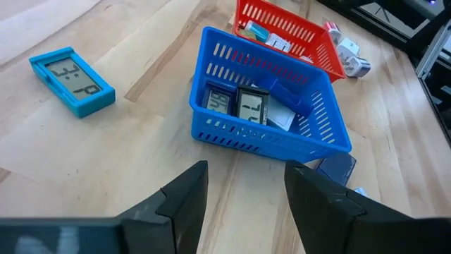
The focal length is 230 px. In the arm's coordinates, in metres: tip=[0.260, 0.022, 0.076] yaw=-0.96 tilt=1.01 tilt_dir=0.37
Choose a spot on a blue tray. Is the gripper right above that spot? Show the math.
Blue tray: pixel (271, 134)
Where the gripper would land: (198, 218)
Offset right in the picture ≈ 0.044 m
Offset up in the picture ≈ 0.058 m
Picture right, in the arm's axes = (cos(yaw), sin(yaw)) = (cos(-0.96), sin(-0.96)) = (0.574, -0.819)
Picture up, in the arm's axes = (-sin(yaw), cos(yaw)) = (0.819, 0.574)
Move = offset right × picture right + offset up × picture up = 0.044 × (0.574, -0.819) + 0.058 × (0.819, 0.574) = (0.073, -0.003) m
New position = tip + move = (0.260, 0.022) + (0.073, -0.003) = (0.333, 0.019) m
Length of the move = √(0.073² + (-0.003)²) = 0.073 m
Lined up (within 0.02 m)? 0.073 ≥ 0.02, so no
